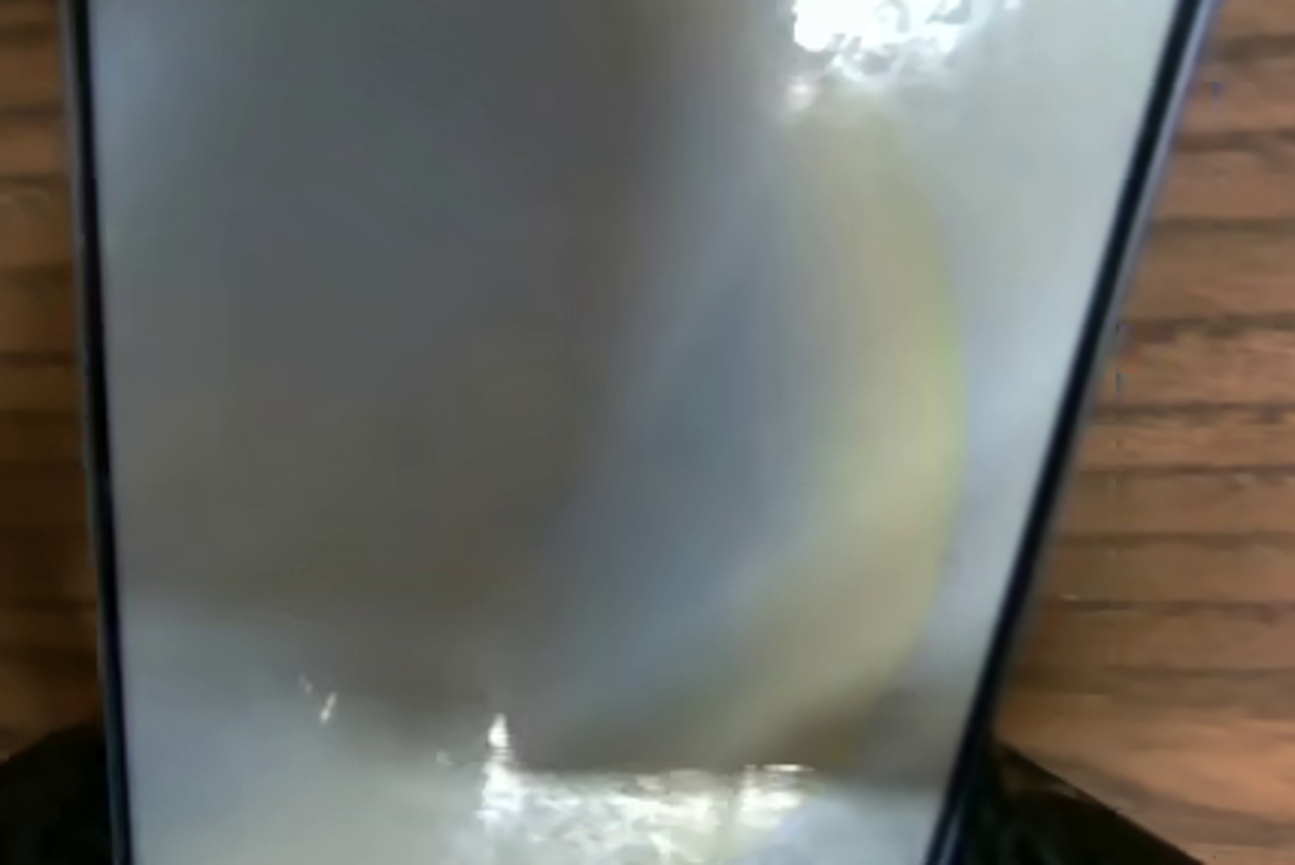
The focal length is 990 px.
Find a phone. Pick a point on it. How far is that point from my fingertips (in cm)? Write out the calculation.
Where the fingertips would meet: at (525, 785), depth ≈ 9.5 cm
Phone: at (617, 192), depth ≈ 7.1 cm
Forward = object depth - fingertip depth = 7.1 - 9.5 = -2.4 cm
Right of the fingertips ≈ 0.7 cm
Down from the fingertips ≈ -5.1 cm
Distance = sqrt(forward^2 + right^2 + down^2) = sqrt((-2.4)^2 + 0.7^2 + (-5.1)^2) = 5.7 cm
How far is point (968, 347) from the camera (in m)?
0.077
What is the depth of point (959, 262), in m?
0.074
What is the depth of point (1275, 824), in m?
0.097
